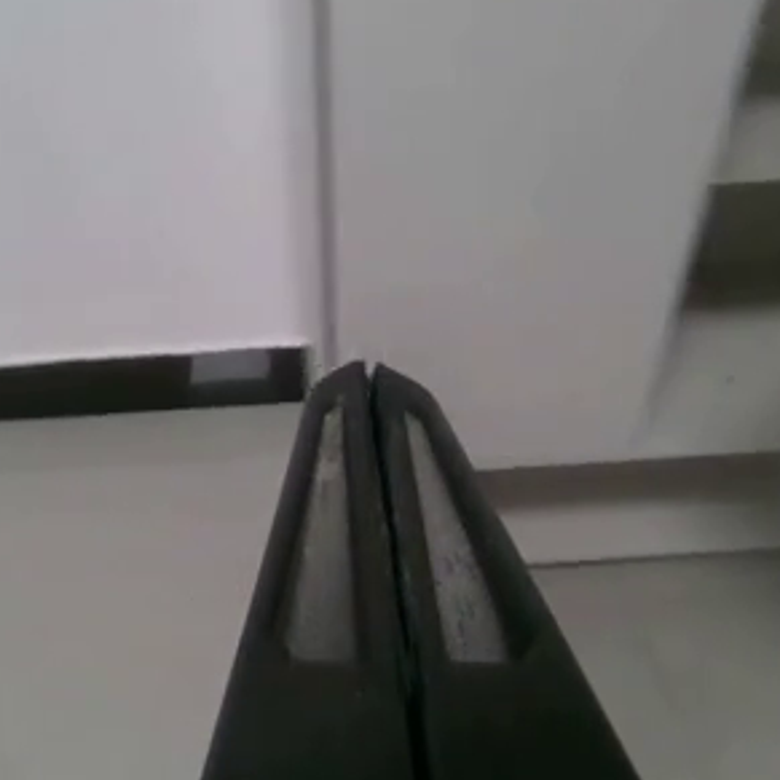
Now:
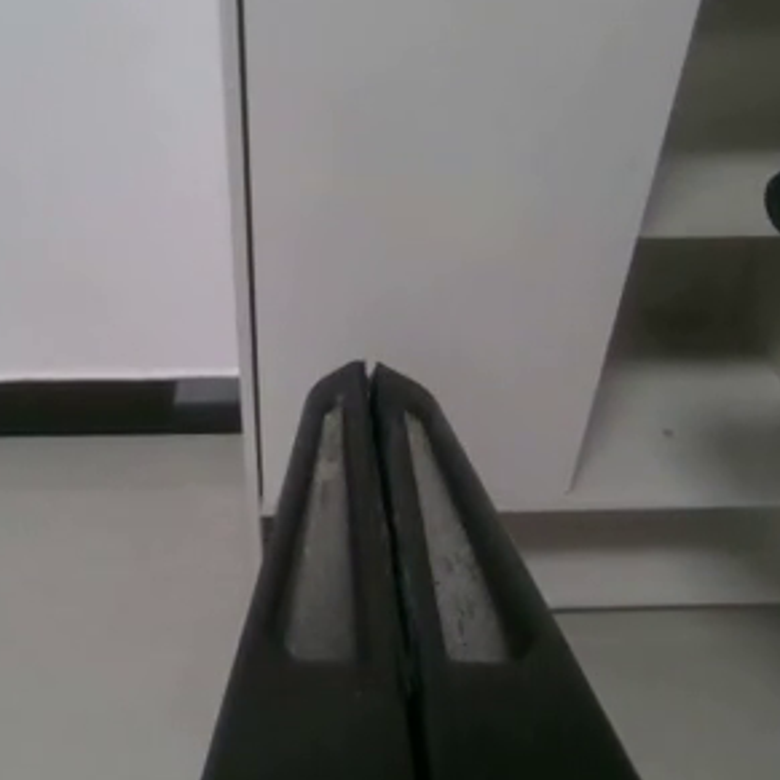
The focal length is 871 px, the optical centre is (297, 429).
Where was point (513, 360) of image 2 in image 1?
[584, 313]
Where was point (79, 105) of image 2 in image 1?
[129, 81]
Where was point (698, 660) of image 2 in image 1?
[765, 604]
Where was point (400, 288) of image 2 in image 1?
[474, 246]
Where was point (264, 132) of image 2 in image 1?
[341, 96]
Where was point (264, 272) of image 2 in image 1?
[339, 236]
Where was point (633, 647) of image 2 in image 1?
[700, 593]
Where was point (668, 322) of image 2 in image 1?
[720, 271]
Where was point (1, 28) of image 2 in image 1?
[50, 6]
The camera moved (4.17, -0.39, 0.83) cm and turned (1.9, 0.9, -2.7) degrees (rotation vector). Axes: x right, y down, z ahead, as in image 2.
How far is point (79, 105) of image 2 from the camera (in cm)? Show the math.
In image 1: (129, 81)
Lens distortion: small
With the camera's turn undone = (129, 81) rotated by (-1.9, -0.9, 2.7) degrees = (133, 105)
Disparity in x = 133 − 79 = 54 px
Pixels from centre = 133 − 297 = -164 px
Depth = (focal length × move right − pixels from centre × move ahead) / disparity = (871 × 4.17 − (-164) × 0.83) / 54 = (3632.07 − (-136.12)) / 54 = 3768.19 / 54 = 69.8 cm
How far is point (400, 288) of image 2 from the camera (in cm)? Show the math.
In image 1: (474, 246)
Lens distortion: small
With the camera's turn undone = (474, 246) rotated by (-1.9, -0.9, 2.7) degrees = (466, 285)
Disparity in x = 466 − 400 = 66 px
Pixels from centre = 466 − 297 = 169 px
Depth = (focal length × move right − pixels from centre × move ahead) / disparity = (871 × 4.17 − 169 × 0.83) / 66 = (3632.07 − 140.27) / 66 = 3491.8 / 66 = 52.9 cm
